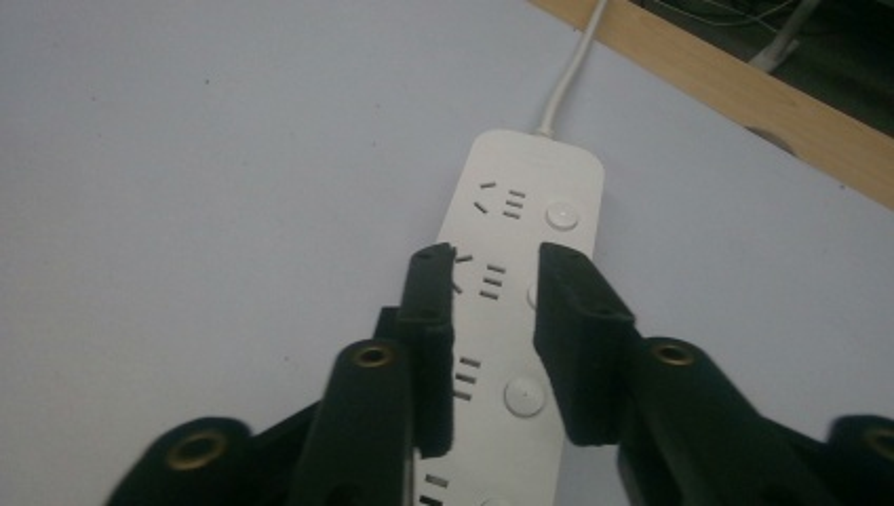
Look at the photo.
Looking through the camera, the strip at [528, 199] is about 20.6 cm away.
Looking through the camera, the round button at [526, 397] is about 16.0 cm away.
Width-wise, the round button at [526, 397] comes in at 1.3 cm.
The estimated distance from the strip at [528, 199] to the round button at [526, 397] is 8.9 cm.
